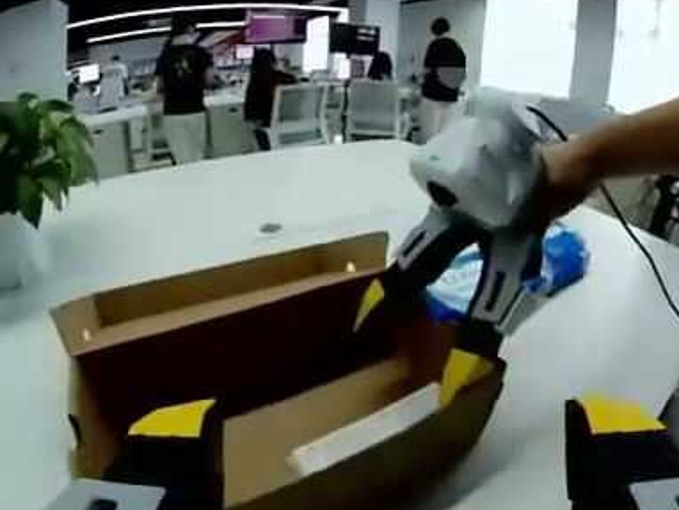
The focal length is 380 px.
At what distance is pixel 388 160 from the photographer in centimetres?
106.3

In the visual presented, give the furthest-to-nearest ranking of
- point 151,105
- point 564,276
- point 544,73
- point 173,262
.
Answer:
point 544,73, point 151,105, point 173,262, point 564,276

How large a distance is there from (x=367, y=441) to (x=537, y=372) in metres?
0.219

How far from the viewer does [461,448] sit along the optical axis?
0.841 ft

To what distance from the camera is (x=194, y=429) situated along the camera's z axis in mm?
93

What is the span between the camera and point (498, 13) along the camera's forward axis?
4618 millimetres

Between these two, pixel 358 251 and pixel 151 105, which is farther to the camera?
pixel 151 105

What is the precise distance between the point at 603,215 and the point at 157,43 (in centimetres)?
715.4

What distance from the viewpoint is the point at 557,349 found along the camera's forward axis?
1.173 feet

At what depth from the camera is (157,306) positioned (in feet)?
1.289

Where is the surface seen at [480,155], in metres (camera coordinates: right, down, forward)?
(0.079, -0.056, 0.195)

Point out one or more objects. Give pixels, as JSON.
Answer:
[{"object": "potted plant", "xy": [2, 173]}, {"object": "brown shoe box", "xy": [171, 324]}]

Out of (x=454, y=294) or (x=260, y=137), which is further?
(x=260, y=137)

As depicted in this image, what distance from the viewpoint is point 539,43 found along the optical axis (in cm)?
421.3

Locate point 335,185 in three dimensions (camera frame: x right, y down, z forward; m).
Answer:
(-0.012, -0.159, 0.859)

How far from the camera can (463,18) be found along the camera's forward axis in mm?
5201

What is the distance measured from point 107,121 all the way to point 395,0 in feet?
19.385

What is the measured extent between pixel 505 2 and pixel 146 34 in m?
6.105
